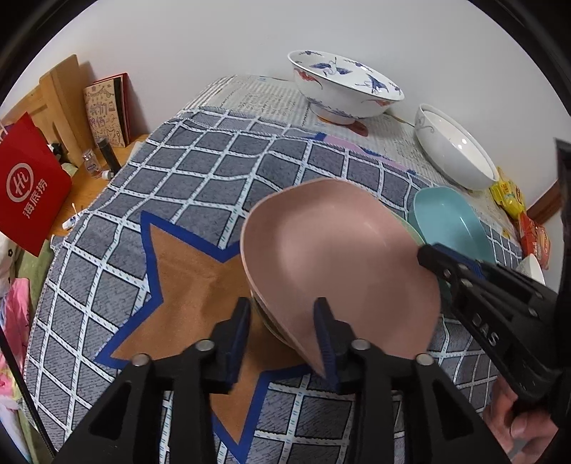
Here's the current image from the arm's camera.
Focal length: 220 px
> Please compare the spot at x=383, y=230 and the spot at x=262, y=110 and say which is nearer to the camera.
the spot at x=383, y=230
> Please compare the spot at x=454, y=146 and the spot at x=148, y=173 and say which is nearer to the camera.
the spot at x=148, y=173
> Please compare the spot at x=179, y=294 and the spot at x=364, y=77 and say which is nearer to the camera.
the spot at x=179, y=294
> Tell me the distance from the viewpoint to the spot at x=315, y=127. Report lengths in m.
0.267 m
